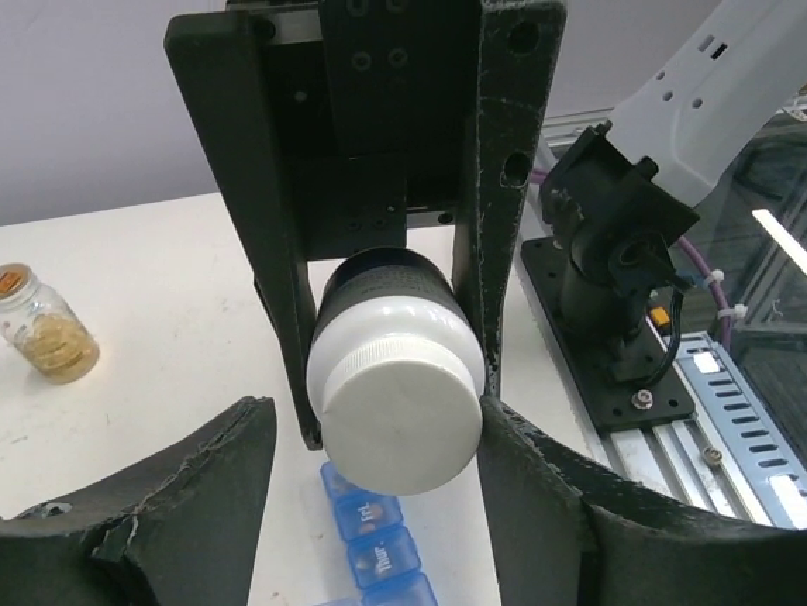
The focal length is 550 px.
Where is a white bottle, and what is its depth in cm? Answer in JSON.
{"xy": [395, 374], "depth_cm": 12.6}
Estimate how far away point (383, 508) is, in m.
0.34
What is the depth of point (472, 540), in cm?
33.9
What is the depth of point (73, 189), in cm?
62.9
